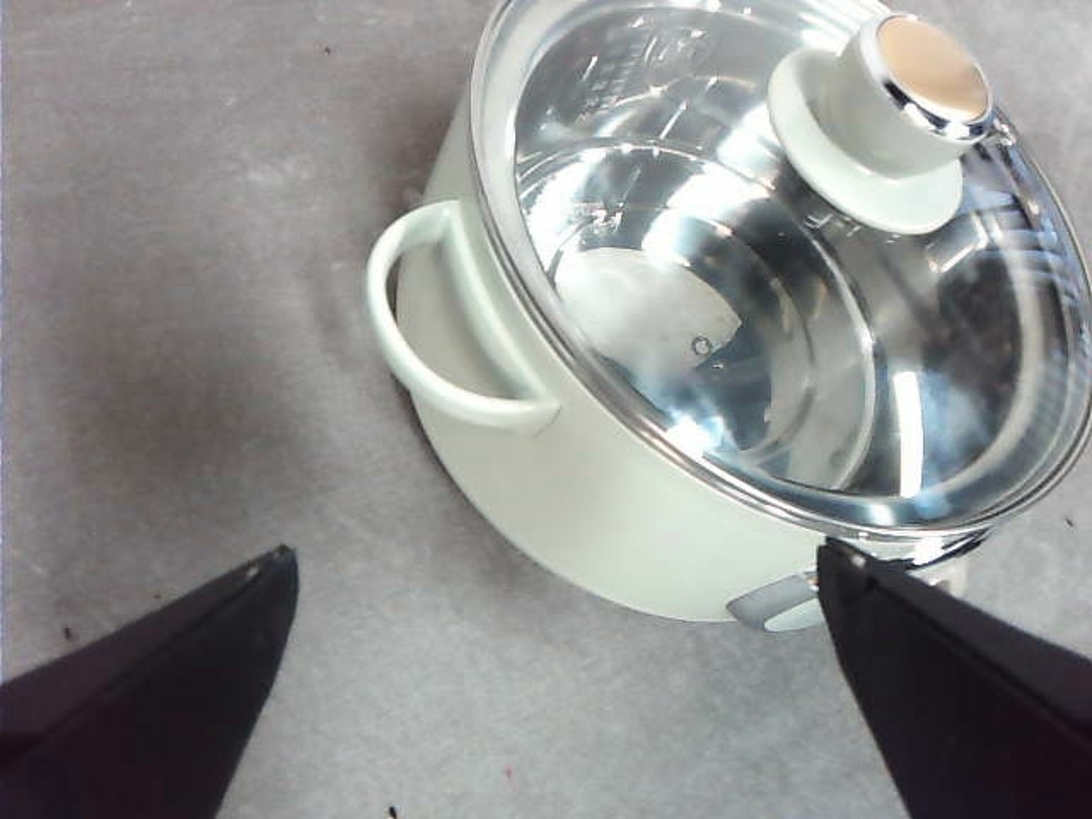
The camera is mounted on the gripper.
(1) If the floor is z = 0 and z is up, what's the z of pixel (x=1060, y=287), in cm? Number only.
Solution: 13.3
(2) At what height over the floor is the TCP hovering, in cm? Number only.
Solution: 18.4
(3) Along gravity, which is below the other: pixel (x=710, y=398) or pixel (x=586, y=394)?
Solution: pixel (x=710, y=398)
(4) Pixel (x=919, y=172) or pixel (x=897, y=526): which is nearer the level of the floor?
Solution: pixel (x=897, y=526)
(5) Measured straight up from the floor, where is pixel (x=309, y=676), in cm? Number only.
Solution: 0.0
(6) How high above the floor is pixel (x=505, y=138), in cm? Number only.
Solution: 13.4
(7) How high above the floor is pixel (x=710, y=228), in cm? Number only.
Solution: 4.6
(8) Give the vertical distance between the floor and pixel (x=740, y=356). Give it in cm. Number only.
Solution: 2.3
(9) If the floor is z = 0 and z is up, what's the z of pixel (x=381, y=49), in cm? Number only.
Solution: 0.0
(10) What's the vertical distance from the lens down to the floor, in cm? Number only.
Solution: 30.8
